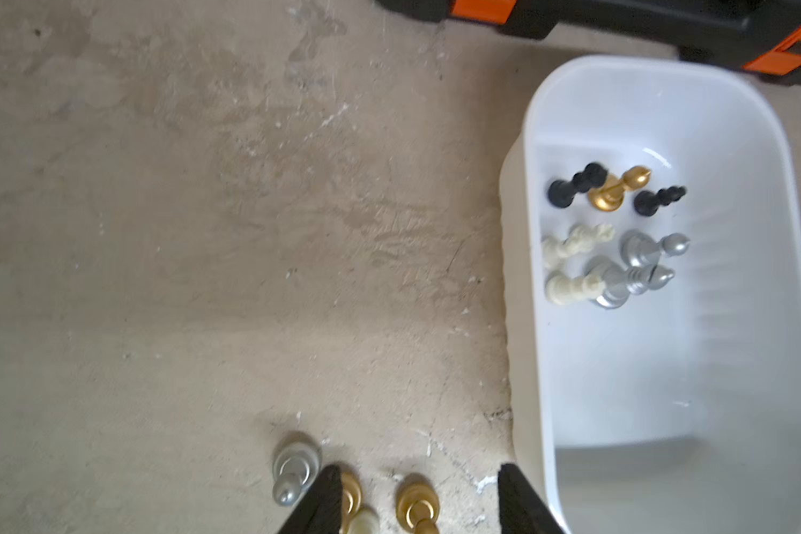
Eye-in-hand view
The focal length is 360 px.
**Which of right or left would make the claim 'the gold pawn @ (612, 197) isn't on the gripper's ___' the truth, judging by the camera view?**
left

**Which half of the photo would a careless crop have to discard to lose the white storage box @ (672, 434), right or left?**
right

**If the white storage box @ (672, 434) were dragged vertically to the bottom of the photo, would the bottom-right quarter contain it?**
yes

